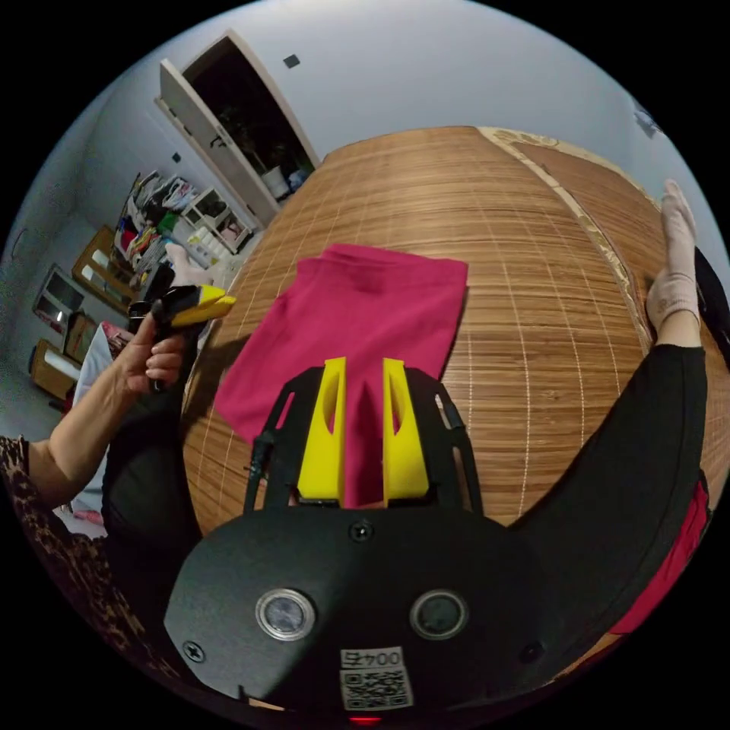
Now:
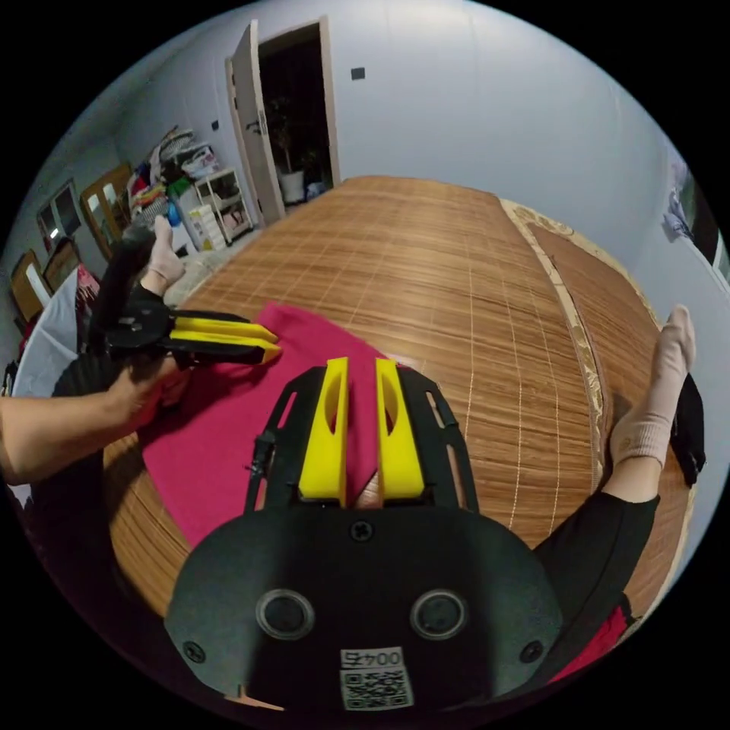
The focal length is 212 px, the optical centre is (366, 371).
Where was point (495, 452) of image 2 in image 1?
[546, 318]
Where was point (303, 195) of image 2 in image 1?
[287, 187]
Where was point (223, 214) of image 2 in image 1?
[220, 230]
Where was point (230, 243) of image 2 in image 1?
[236, 253]
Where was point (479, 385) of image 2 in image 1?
[512, 270]
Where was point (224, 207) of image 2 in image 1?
[219, 224]
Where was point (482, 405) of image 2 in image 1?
[520, 285]
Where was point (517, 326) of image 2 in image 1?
[529, 223]
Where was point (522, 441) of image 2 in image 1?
[565, 307]
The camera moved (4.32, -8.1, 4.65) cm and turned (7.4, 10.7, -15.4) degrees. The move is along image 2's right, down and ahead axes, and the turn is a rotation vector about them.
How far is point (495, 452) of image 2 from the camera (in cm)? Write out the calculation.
Match in image 1: (546, 318)
Lens distortion: too large to triangulate
Depth by eye ≈ 22.7 cm
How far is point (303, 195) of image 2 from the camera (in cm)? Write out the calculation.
Match in image 1: (287, 187)
Lens distortion: too large to triangulate
Depth by eye ≈ 260.6 cm
